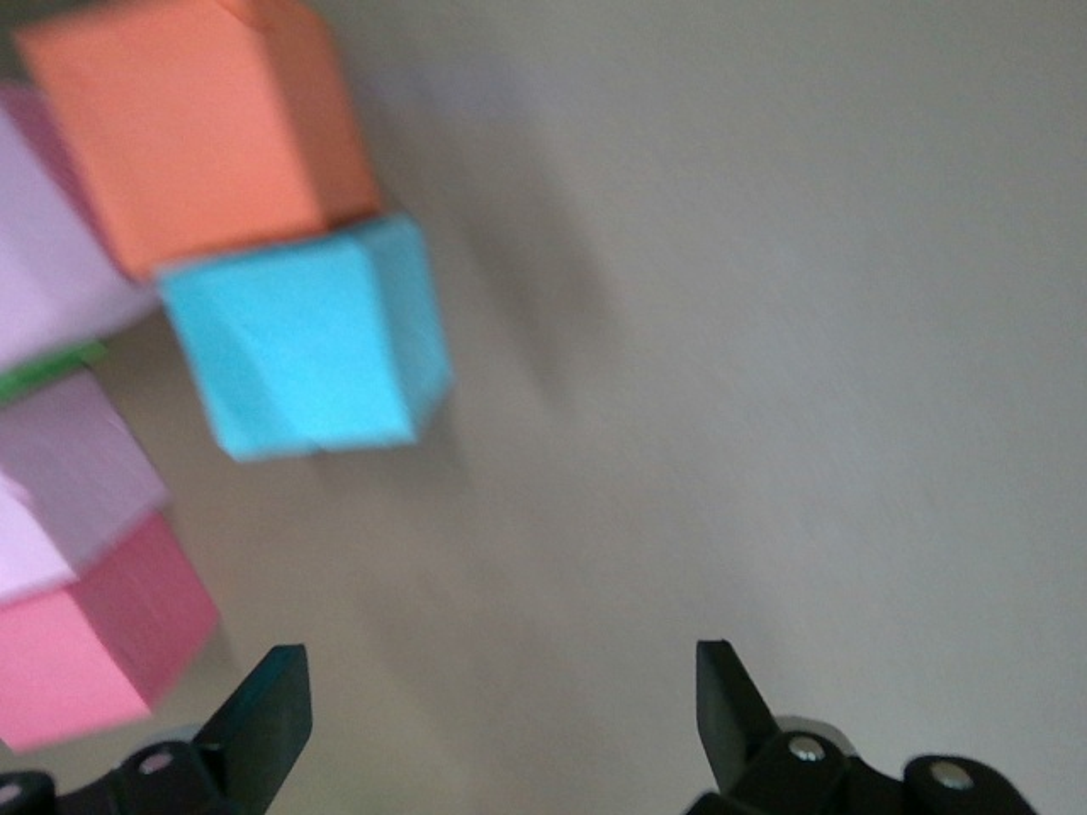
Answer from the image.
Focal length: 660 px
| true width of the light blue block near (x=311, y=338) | 8.1cm. |
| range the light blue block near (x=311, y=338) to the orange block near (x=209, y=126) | 5.9cm. |
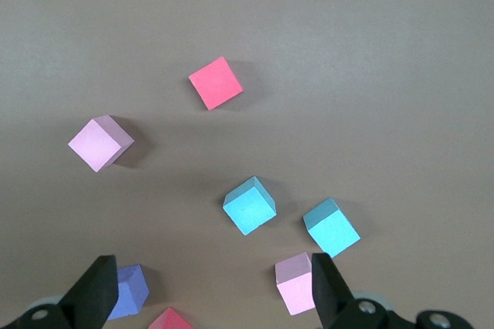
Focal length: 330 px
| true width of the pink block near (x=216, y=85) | 5.8cm. |
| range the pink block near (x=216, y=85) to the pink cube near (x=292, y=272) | 32.5cm. |
